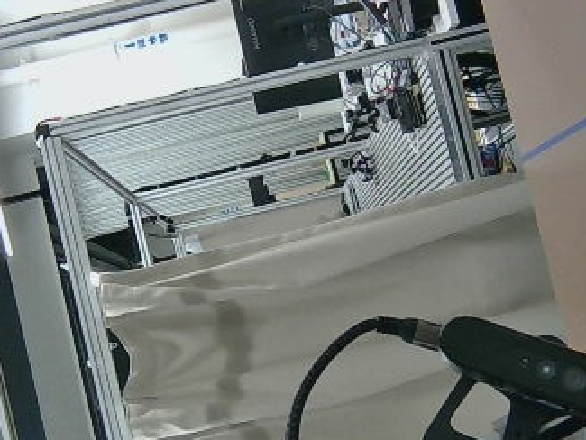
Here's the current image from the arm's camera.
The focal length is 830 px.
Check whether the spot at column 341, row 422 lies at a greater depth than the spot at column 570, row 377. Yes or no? yes
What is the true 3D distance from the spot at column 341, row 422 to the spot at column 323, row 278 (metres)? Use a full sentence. From the spot at column 341, row 422 to the spot at column 323, row 278 it is 0.3 m.
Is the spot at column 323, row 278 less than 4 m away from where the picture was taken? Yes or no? yes
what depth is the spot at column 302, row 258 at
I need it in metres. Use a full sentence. Measured from the camera, the spot at column 302, row 258 is 1.9 m away.
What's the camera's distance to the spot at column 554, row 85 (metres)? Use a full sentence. As far as I can tell, the spot at column 554, row 85 is 1.2 m from the camera.
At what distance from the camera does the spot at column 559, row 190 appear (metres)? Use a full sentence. The spot at column 559, row 190 has a depth from the camera of 1.2 m.
